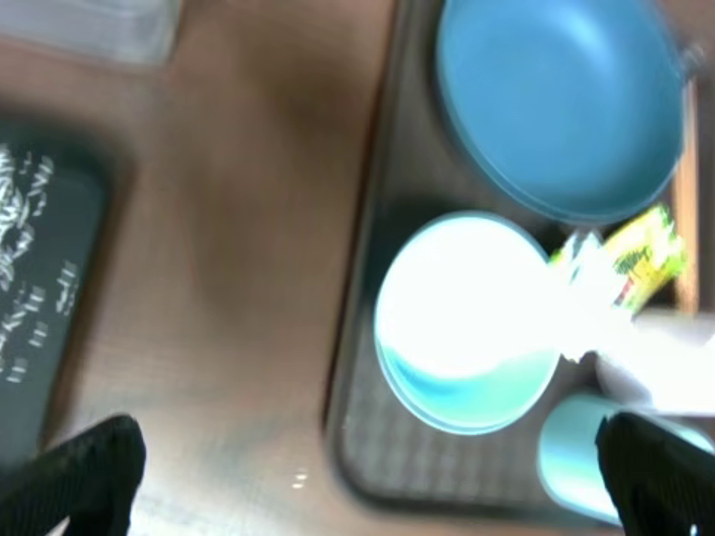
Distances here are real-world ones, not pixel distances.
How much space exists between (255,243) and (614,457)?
23.9cm

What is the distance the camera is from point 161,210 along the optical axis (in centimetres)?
28.3

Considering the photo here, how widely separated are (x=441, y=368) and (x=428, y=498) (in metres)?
0.082

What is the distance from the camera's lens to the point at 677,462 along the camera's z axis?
0.072 meters

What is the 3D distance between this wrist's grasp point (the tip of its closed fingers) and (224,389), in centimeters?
20.5

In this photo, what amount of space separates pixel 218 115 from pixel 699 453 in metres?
0.293

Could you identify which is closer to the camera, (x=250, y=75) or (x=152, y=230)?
(x=152, y=230)

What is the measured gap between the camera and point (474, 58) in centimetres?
34.7

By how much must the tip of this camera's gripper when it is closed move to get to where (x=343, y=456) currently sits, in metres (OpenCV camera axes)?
(-0.011, 0.080, 0.197)

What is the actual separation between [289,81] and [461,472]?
0.278 m

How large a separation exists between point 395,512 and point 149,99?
11.47 inches

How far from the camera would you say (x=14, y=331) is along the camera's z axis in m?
0.252

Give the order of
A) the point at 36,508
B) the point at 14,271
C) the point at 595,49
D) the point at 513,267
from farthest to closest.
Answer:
the point at 595,49, the point at 513,267, the point at 14,271, the point at 36,508

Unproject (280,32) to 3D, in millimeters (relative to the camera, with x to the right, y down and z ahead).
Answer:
(-50, -155, 318)

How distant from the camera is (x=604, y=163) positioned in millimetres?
360

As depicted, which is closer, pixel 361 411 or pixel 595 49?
pixel 361 411

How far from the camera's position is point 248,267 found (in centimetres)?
29.3

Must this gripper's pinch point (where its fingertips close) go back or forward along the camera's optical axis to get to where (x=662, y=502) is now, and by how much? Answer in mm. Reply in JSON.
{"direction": "back", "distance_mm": 19}

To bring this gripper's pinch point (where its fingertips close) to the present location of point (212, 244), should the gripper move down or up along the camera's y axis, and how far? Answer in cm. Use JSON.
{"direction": "up", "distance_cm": 4.8}

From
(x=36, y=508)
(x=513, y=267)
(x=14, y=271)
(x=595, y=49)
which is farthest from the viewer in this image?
(x=595, y=49)

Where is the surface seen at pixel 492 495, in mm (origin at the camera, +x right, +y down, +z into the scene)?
(90, 151, 316)

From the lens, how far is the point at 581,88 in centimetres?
37.0

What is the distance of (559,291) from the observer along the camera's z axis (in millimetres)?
303

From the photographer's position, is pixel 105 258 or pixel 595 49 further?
pixel 595 49

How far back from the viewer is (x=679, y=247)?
37.0 centimetres

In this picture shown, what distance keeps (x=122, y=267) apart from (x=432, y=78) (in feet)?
0.782

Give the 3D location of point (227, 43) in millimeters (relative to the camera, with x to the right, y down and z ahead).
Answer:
(-82, -141, 307)
